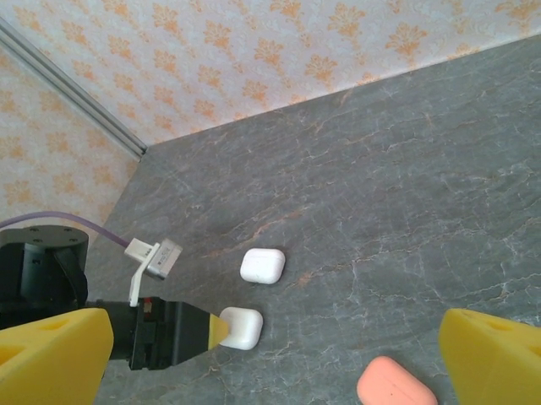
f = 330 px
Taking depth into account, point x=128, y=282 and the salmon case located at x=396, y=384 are 18 inches apart.
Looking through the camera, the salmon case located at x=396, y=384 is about 10 inches away.
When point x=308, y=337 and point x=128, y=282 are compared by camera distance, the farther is point x=128, y=282.
